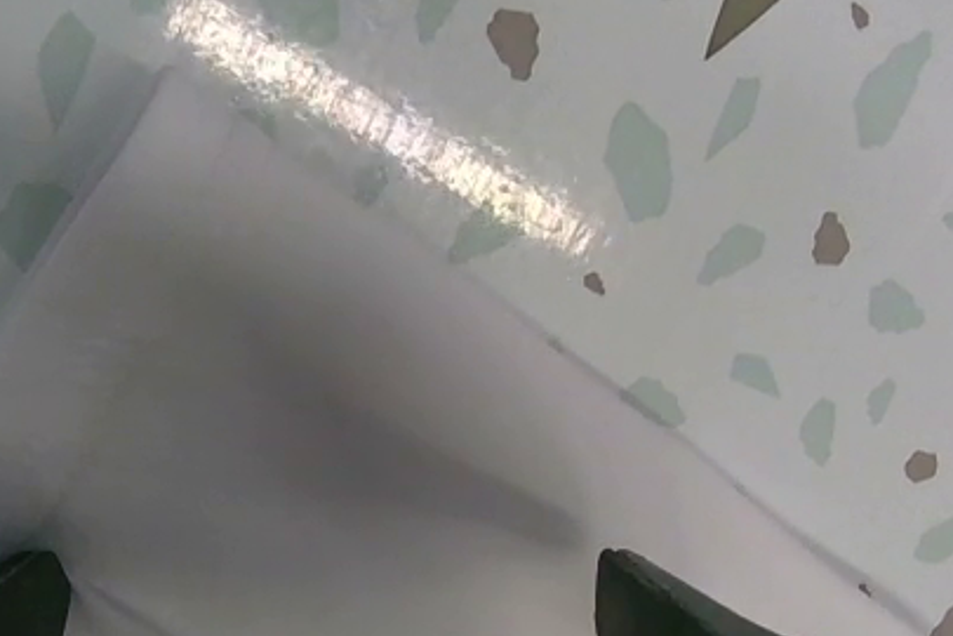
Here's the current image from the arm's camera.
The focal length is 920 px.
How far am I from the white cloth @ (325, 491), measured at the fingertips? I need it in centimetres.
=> Measured at the fingertips, my distance to the white cloth is 1.7 cm.
